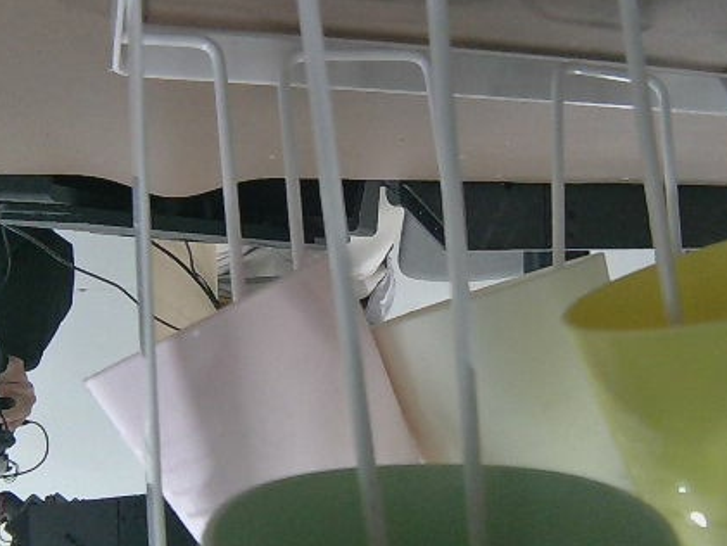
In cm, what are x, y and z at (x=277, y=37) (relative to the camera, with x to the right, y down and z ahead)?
(-2.6, -7.0, 24.1)

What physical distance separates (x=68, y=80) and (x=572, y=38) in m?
0.171

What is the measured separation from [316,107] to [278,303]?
0.058 meters

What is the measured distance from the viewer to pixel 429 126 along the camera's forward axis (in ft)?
1.229

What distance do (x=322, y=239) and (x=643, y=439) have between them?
17.27 inches

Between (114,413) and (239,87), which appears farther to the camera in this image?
(239,87)

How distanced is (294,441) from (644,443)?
3.14 inches

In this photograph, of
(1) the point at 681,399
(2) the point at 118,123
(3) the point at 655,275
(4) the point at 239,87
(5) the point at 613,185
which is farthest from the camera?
(5) the point at 613,185

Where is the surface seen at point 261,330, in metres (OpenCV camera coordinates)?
(-0.023, 0.013, 0.184)

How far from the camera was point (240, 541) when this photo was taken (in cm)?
13.9

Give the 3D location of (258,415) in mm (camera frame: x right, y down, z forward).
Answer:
(-24, 33, 185)

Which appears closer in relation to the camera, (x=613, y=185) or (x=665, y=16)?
(x=665, y=16)

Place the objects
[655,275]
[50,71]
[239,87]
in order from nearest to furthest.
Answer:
1. [655,275]
2. [50,71]
3. [239,87]

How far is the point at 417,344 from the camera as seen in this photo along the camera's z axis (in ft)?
0.706

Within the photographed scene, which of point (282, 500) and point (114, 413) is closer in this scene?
point (282, 500)

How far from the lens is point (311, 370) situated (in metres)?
0.189

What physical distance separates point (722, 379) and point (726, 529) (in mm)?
31

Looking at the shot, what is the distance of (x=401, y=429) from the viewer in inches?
8.39

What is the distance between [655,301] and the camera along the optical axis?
0.582ft

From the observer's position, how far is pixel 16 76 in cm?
27.7

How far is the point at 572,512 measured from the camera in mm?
143

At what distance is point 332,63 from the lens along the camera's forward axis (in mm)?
249

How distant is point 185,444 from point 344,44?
131 mm
